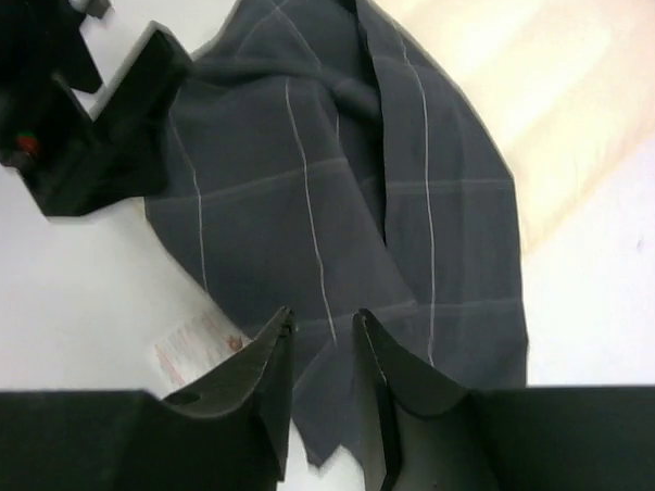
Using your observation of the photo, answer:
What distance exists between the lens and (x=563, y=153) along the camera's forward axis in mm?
342

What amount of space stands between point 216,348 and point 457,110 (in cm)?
26.3

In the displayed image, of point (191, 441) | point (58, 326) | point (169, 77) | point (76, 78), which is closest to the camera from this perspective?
point (191, 441)

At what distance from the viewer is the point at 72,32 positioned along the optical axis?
0.17 metres

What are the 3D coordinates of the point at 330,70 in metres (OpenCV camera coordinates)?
(0.002, -0.123, 0.299)

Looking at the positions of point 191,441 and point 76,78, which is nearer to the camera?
point 191,441

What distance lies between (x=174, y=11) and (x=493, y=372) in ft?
1.43

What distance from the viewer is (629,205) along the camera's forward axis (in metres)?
0.41

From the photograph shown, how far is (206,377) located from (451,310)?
251 millimetres

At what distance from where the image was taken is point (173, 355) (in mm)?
375

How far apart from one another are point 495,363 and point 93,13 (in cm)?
32.7

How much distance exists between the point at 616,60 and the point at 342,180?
272 mm

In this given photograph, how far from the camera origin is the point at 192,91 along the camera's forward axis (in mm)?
302

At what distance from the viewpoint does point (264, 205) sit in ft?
0.92

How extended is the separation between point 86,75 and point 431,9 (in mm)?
265

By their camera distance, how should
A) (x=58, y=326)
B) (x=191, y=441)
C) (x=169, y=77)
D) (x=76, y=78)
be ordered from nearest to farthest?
(x=191, y=441) < (x=169, y=77) < (x=76, y=78) < (x=58, y=326)

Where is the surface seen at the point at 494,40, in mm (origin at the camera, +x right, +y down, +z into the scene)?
(137, -168, 349)

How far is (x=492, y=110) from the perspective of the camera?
0.34m

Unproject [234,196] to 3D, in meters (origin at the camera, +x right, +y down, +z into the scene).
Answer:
(-0.062, -0.033, 0.283)

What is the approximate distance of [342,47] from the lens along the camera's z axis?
303 millimetres

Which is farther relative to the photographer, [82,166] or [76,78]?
[76,78]

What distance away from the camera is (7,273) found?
15.10 inches

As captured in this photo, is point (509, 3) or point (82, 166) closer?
point (82, 166)
